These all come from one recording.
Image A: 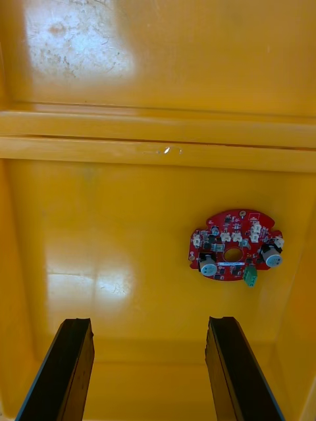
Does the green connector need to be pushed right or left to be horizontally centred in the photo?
left
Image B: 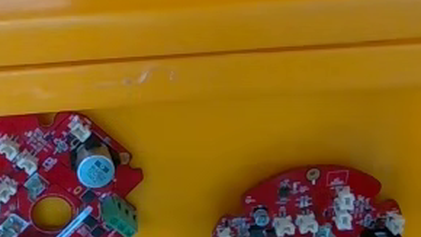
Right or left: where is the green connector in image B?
left
